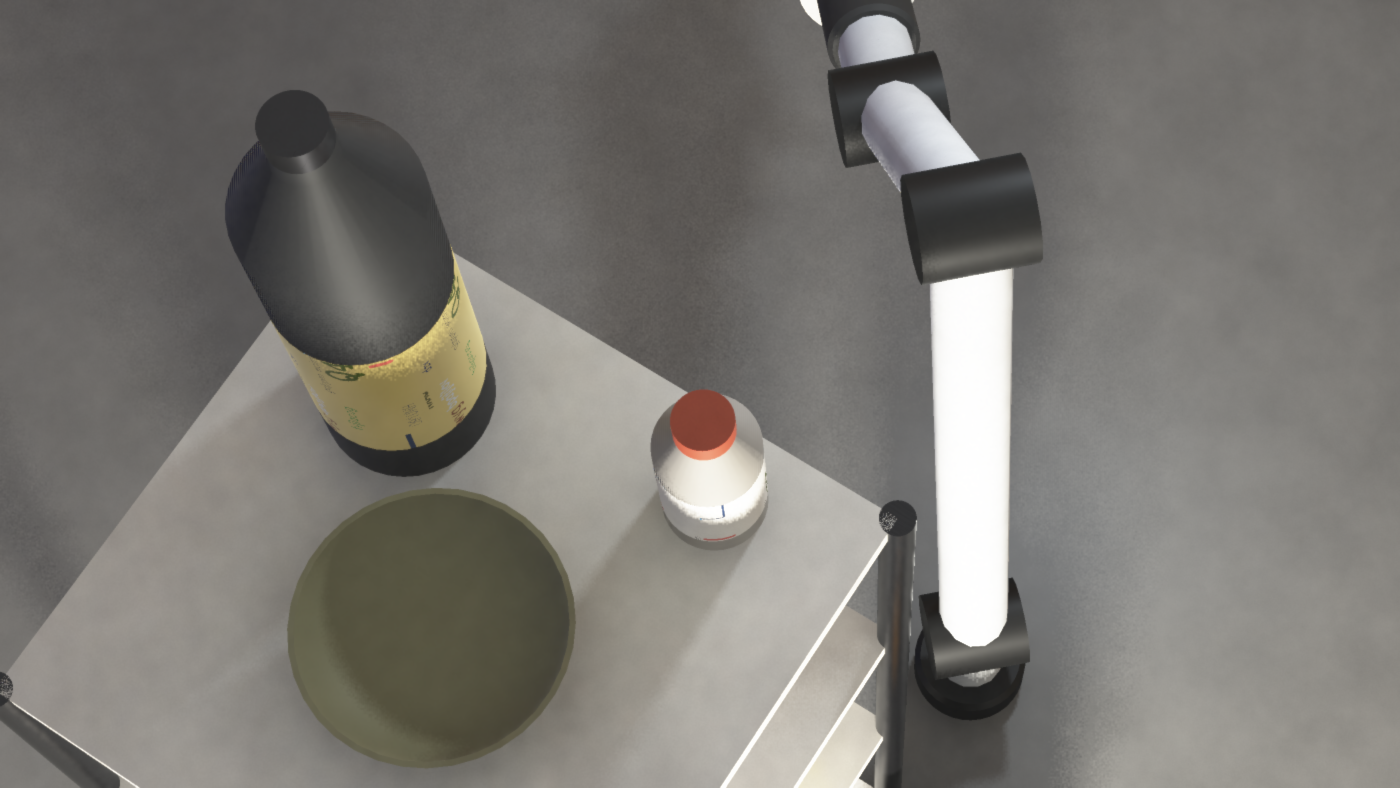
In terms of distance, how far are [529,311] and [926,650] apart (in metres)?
0.649

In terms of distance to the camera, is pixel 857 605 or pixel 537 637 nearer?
pixel 537 637

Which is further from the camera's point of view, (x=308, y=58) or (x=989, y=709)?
(x=308, y=58)

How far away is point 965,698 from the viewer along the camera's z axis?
1974mm

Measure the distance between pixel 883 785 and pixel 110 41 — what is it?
0.870 meters

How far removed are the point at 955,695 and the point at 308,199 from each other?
93.8cm

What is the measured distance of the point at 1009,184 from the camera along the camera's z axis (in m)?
1.471

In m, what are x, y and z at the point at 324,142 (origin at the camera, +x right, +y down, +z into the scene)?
(-0.150, -0.101, 1.127)

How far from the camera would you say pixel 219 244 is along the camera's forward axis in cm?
216.6

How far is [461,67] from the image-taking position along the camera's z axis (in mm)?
2208

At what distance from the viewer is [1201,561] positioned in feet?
6.678

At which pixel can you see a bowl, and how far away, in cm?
[431, 628], 137.1 cm

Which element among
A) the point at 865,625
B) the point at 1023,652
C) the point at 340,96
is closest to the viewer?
the point at 865,625

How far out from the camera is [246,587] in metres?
1.387

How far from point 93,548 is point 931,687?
628 mm

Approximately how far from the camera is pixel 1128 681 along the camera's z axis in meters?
2.007

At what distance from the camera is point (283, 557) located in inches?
54.80

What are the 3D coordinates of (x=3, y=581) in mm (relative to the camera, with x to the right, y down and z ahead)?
(-515, 139, 2080)
